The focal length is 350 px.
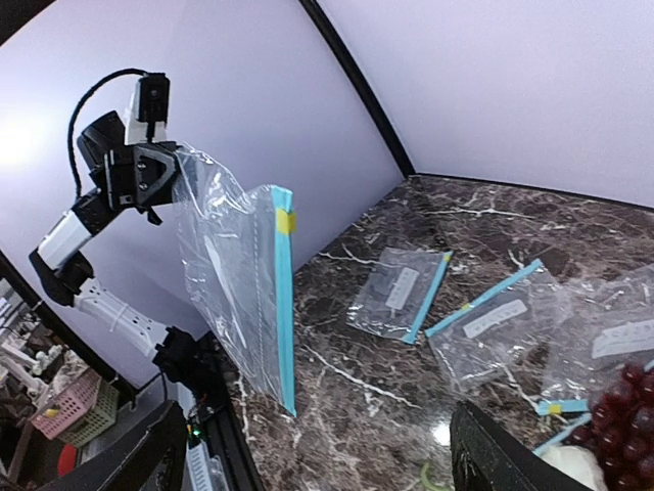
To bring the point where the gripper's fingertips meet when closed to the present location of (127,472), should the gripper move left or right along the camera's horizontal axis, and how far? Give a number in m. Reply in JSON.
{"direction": "left", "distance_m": 0.042}

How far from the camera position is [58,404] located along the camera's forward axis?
65.3 centimetres

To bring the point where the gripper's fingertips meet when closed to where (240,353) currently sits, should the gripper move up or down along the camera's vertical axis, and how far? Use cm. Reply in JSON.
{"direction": "down", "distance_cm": 4.4}

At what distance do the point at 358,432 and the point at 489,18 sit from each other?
676mm

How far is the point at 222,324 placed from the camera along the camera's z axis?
30.6 centimetres

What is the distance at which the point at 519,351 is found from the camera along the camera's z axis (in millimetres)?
380

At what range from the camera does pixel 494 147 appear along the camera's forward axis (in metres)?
0.660

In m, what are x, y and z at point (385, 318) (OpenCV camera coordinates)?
(0.110, 0.116, 0.551)

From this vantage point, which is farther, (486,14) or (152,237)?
(152,237)

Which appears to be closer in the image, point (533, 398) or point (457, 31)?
point (533, 398)

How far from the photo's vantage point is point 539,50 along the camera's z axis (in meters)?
0.424

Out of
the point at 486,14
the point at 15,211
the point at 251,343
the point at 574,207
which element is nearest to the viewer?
the point at 251,343

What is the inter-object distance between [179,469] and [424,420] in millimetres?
378

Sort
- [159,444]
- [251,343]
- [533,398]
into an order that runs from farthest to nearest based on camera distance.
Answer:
[533,398]
[251,343]
[159,444]

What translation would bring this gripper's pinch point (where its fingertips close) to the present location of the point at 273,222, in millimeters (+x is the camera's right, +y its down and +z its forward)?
(-26, -66, 108)

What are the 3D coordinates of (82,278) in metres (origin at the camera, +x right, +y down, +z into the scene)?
(-0.444, 0.061, 0.557)

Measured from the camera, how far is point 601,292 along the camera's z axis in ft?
1.122

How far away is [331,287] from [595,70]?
0.642m

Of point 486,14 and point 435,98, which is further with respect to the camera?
point 435,98

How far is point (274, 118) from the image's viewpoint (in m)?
0.824

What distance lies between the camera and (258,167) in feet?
2.735

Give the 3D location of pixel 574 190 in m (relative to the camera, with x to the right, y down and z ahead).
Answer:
(0.485, -0.105, 0.533)

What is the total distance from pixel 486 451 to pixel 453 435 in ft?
0.078

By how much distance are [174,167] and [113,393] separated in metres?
0.849

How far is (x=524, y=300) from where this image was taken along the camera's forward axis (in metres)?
0.432

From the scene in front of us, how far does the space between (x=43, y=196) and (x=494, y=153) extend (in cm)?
101.4

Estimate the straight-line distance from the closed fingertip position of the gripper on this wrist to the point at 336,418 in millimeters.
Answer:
418
